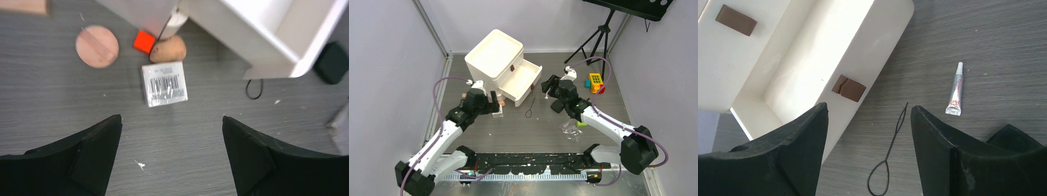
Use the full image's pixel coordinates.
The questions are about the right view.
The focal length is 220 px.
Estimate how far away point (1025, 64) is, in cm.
26.0
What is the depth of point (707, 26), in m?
0.236
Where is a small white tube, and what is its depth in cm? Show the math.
Location: (956, 89)
Opposite edges: (952, 114), (962, 72)
Size in the image = sqrt((962 - 952)^2 + (114 - 72)^2) = 43 px
Real size ≈ 5.8 cm
Distance from the camera = focal length * real size / size in the image = 220 * 5.8 / 43 = 29.7 cm
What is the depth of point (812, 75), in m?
0.327
